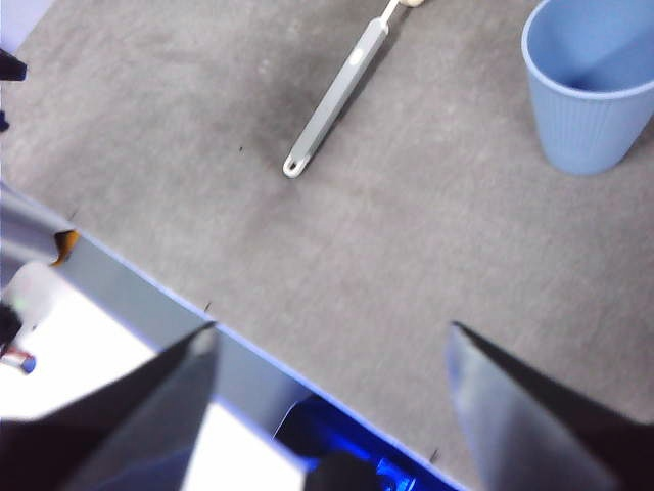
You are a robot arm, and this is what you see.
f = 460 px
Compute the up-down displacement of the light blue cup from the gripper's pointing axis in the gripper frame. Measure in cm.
up: 8.2 centimetres
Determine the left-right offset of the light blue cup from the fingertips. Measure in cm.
right: 16.1 centimetres
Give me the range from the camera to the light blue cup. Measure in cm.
about 29.4 centimetres
